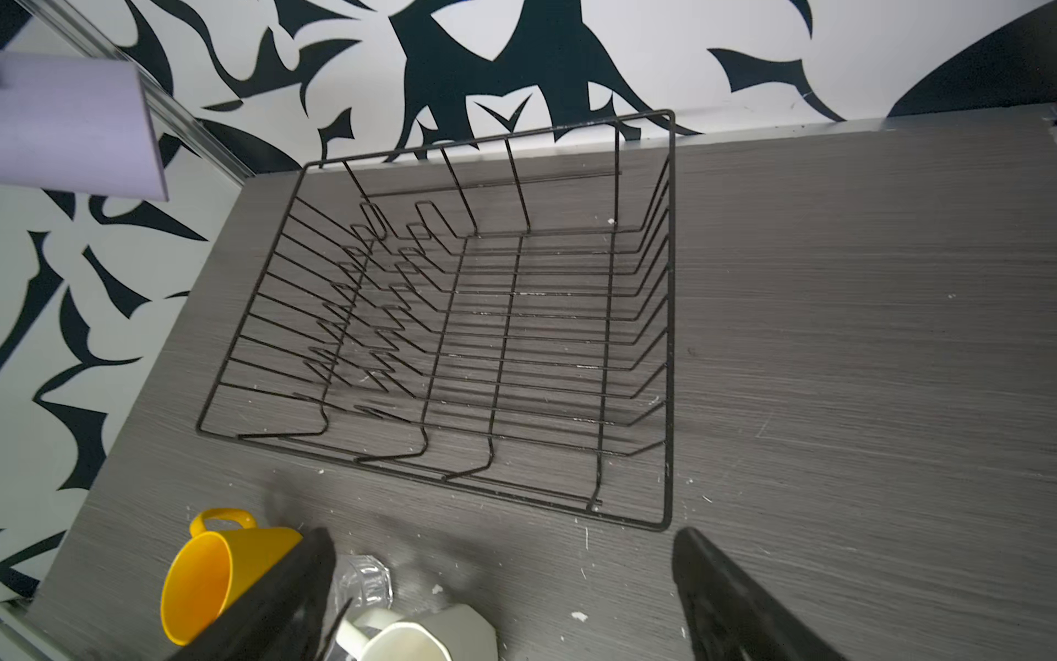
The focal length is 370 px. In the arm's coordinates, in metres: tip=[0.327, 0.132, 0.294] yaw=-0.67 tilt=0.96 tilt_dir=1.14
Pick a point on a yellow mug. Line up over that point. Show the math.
Yellow mug: pixel (211, 563)
Spot straight below the gripper: (609, 535)
Gap right in the picture ≈ -0.365 m
Gap up in the picture ≈ -0.025 m
Picture right, in the arm's axes = (cos(yaw), sin(yaw)) = (cos(-0.67), sin(-0.67)) = (0.784, -0.621)
Picture up, in the arm's axes = (-sin(yaw), cos(yaw)) = (0.621, 0.784)
Move = gap right × picture right + gap up × picture up = -0.365 × (0.784, -0.621) + (-0.025) × (0.621, 0.784) = (-0.302, 0.207) m
New position = tip + move = (0.327, 0.132) + (-0.302, 0.207) = (0.025, 0.339) m
Distance to move = √((-0.302)² + 0.207²) = 0.366 m
Lined up already (within 0.02 m)? 0.366 ≥ 0.02, so no
